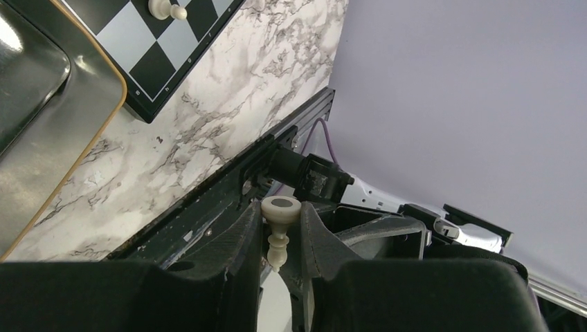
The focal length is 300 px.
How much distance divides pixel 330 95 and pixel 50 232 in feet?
2.10

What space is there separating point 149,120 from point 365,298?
0.805ft

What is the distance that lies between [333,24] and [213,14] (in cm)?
40.1

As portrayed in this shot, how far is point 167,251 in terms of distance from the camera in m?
0.37

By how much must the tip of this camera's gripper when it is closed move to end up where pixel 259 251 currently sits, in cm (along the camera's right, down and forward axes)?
(-0.7, 1.3, -3.2)

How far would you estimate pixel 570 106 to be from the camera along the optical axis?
56.8 centimetres

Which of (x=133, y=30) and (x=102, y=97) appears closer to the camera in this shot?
(x=102, y=97)

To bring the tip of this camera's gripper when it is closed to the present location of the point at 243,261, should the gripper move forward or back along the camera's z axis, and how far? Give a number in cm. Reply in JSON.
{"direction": "back", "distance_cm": 6.8}

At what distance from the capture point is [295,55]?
0.48 m

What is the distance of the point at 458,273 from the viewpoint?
3.4 cm

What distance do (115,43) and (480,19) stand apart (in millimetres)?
634

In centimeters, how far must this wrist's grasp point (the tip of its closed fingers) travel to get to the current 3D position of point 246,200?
38.3

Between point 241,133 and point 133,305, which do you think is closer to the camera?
point 133,305

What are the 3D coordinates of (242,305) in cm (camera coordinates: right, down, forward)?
(-1.5, 3.7, 8.1)

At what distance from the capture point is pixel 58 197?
0.21 m

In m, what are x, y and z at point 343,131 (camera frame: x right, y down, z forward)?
(0.128, -0.103, 0.816)

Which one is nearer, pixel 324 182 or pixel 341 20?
pixel 324 182

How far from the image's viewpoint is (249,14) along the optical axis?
32.8 centimetres

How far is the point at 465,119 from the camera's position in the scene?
0.66 meters

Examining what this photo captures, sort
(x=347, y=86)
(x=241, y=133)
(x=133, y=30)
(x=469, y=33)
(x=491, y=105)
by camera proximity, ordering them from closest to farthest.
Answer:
(x=133, y=30) → (x=241, y=133) → (x=469, y=33) → (x=491, y=105) → (x=347, y=86)

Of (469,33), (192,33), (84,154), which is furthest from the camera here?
(469,33)

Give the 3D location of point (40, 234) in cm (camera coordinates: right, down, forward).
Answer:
(-18.0, 4.5, 20.9)

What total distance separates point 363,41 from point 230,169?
45.1 centimetres

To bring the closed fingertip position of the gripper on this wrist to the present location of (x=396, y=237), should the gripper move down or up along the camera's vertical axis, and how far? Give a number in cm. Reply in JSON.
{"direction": "down", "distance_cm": 2.3}

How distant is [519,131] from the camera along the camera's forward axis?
628mm

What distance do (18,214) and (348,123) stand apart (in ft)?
2.36

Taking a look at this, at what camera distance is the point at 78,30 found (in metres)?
0.14
